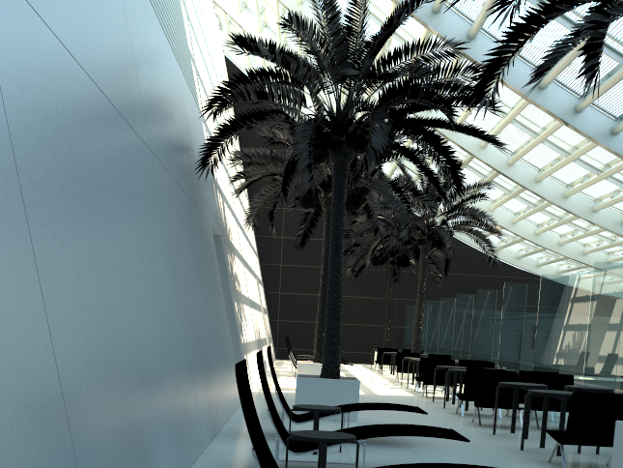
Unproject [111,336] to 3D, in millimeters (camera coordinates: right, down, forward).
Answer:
(-1355, 675, 5681)

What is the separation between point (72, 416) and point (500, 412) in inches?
461

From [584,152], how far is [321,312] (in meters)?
7.89

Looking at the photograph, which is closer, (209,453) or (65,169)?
(65,169)

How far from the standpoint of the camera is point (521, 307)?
18.8m

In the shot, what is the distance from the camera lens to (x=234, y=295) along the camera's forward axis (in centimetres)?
1833

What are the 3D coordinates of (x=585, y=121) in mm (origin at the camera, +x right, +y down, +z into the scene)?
(6115, -2401, 20095)

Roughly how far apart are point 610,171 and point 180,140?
43.7ft

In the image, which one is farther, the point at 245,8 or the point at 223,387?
the point at 245,8

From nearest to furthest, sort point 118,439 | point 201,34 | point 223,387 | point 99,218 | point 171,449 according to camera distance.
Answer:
point 118,439, point 99,218, point 171,449, point 223,387, point 201,34

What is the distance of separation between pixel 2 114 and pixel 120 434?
6.87 feet

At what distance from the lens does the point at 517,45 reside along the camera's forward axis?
8901mm

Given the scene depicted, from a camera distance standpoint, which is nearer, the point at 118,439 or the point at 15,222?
the point at 15,222

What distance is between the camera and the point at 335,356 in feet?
44.4

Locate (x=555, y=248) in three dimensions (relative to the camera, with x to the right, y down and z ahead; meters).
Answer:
(9.00, 0.57, 32.04)

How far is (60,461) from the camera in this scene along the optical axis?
3.96 meters

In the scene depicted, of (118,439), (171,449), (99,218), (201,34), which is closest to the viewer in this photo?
(118,439)

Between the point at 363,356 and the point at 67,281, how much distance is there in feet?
111

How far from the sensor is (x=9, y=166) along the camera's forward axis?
4258 mm

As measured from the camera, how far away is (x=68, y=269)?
4936 millimetres

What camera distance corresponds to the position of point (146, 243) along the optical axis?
313 inches

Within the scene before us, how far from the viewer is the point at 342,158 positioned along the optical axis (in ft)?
45.5

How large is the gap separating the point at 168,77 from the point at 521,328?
9826 millimetres
